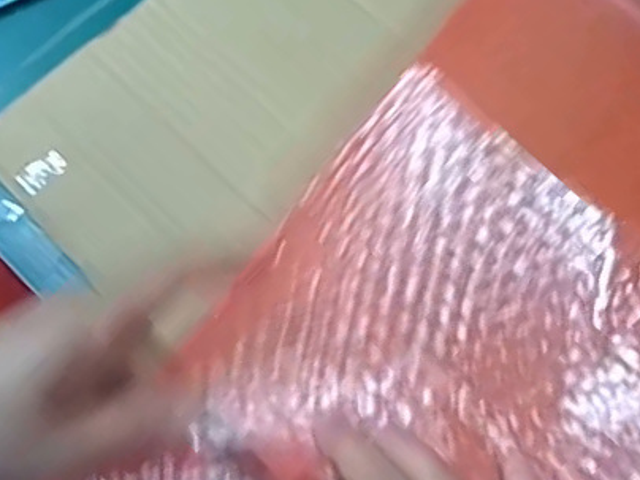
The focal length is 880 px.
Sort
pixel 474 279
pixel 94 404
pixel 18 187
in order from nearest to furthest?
pixel 94 404, pixel 474 279, pixel 18 187

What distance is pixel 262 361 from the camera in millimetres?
369

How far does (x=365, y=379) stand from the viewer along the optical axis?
377mm

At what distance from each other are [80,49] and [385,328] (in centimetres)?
21.5

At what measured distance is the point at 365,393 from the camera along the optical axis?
0.38 meters

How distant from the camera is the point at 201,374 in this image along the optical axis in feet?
1.18

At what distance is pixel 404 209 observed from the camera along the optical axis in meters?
0.37

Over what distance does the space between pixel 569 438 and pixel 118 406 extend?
18.5cm

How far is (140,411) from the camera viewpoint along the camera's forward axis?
1.141 ft

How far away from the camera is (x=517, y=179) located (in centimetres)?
36.7

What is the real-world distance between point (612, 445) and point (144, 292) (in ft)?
0.66

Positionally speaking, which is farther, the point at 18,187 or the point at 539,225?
the point at 18,187

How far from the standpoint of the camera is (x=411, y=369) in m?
0.38

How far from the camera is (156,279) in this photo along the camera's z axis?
1.153ft

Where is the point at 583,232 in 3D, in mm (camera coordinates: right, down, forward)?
(109, -3, 370)

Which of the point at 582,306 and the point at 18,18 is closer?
the point at 582,306

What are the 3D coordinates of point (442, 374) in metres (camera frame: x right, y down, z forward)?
(0.052, 0.057, 0.377)

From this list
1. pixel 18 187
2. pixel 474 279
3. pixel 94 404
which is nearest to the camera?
pixel 94 404

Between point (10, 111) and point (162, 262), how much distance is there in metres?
0.14

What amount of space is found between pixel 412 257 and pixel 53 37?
0.23 metres

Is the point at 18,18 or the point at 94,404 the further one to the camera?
the point at 18,18

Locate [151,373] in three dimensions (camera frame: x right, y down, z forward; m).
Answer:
(-0.067, 0.053, 0.351)

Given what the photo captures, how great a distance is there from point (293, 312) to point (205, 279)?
0.04 meters
